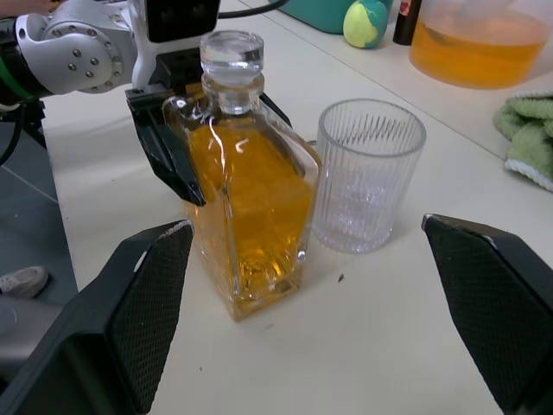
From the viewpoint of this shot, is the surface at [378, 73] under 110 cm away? Yes.
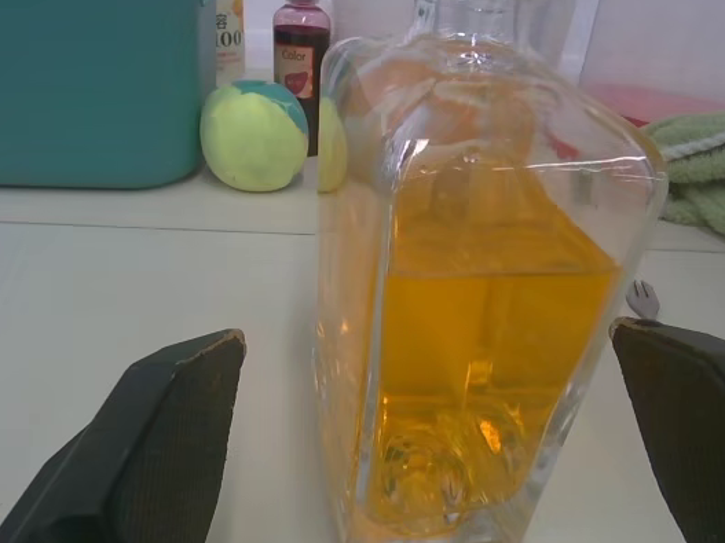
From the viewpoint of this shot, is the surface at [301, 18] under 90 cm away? Yes.
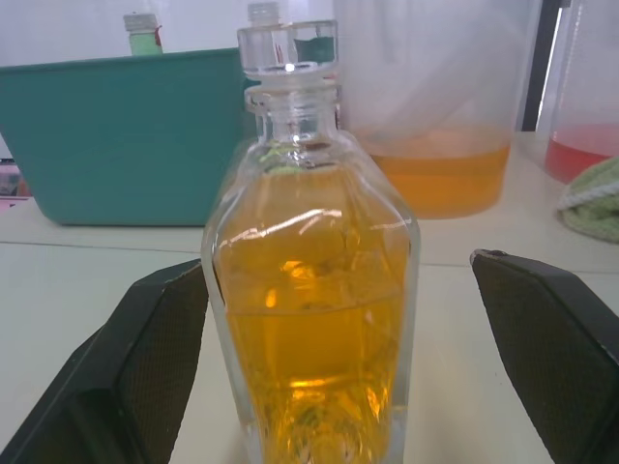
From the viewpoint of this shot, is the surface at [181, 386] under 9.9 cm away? Yes.
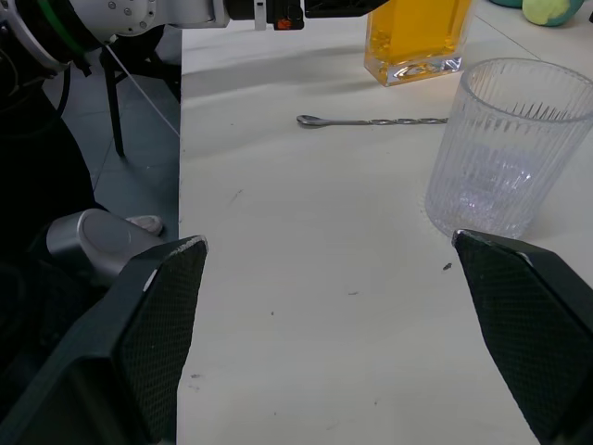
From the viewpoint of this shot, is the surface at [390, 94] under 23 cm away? No.
